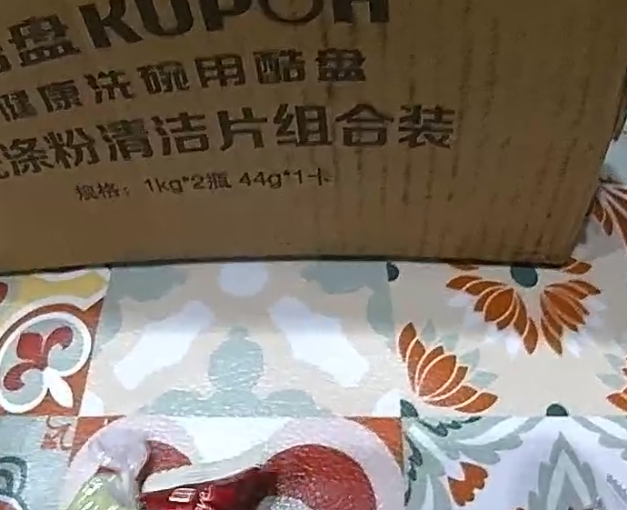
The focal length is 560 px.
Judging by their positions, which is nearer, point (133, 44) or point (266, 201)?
point (133, 44)

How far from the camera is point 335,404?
5.71 inches

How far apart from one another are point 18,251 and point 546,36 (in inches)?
6.63

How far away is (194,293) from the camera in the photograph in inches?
6.78

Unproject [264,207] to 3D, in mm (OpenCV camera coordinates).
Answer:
(-13, -13, 159)

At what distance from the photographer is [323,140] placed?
0.139 meters

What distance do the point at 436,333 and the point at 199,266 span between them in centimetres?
7.7

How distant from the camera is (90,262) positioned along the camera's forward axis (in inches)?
7.01

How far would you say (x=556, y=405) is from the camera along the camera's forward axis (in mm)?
143

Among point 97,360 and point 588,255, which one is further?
point 588,255

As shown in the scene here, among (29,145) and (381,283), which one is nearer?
(29,145)

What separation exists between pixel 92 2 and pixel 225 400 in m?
0.106

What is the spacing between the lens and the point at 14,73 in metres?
0.118

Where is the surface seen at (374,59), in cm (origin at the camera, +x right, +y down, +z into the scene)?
(1.5, -4.4, 12.1)

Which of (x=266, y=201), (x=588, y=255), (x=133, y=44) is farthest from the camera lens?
(x=588, y=255)

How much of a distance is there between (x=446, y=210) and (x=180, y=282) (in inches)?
3.35

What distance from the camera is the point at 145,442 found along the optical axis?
0.454 ft

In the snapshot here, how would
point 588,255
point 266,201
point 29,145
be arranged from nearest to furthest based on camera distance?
point 29,145, point 266,201, point 588,255

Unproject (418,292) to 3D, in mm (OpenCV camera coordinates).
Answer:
(32, 10, 170)

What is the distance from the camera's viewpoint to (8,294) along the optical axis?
0.584 feet

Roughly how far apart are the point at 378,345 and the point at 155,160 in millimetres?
79

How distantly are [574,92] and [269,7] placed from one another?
0.072 meters

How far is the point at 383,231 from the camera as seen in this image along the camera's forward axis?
165mm
